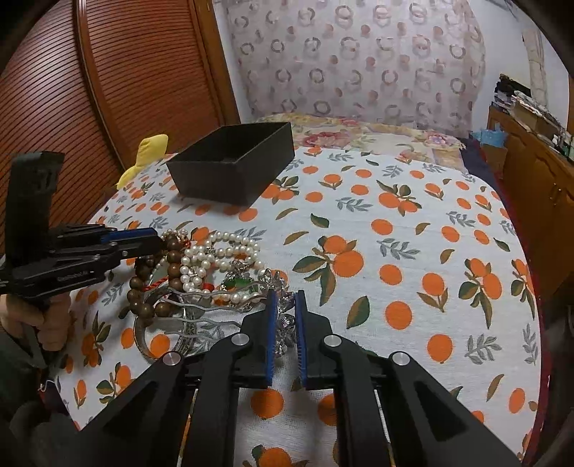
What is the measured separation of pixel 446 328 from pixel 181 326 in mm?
202

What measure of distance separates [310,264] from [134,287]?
0.16 meters

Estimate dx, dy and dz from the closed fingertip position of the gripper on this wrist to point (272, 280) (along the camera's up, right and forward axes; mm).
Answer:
(8, -11, 34)

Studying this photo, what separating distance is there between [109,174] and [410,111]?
85.93 inches

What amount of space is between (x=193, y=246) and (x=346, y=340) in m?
0.16

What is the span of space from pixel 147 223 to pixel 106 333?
16.1 cm

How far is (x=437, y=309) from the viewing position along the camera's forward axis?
130mm

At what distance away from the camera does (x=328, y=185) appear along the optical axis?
25.1cm

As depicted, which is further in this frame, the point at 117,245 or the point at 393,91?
the point at 393,91

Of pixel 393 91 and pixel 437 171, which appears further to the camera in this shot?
pixel 393 91

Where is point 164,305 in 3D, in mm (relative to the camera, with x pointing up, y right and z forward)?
(-49, -94, 148)

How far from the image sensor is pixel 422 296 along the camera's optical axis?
14.0 cm

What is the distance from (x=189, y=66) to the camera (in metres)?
0.84

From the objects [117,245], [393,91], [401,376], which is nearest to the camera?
[401,376]

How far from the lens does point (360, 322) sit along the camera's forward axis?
13.8 centimetres

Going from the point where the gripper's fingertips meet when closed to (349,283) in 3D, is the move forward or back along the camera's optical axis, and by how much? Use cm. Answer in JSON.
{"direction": "forward", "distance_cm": 3.1}

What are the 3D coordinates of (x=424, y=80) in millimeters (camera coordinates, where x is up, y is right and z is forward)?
(1346, 1154, 1193)

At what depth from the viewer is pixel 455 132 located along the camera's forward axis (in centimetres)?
134.6

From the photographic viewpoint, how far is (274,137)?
24.8cm

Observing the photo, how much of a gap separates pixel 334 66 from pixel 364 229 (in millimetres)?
1994

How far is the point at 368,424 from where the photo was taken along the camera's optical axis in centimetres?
4.1

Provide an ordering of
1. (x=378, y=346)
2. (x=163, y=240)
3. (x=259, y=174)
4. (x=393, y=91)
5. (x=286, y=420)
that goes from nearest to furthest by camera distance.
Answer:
(x=286, y=420) → (x=378, y=346) → (x=163, y=240) → (x=259, y=174) → (x=393, y=91)

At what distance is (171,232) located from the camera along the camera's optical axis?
20.2 centimetres

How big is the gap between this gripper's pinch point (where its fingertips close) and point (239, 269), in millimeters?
65

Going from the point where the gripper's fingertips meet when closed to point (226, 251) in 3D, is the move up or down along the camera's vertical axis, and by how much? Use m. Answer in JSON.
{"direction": "up", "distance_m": 0.028}

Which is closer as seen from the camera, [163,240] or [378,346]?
[378,346]

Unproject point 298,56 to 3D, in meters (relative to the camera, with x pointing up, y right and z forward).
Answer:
(1.664, 0.116, 1.463)
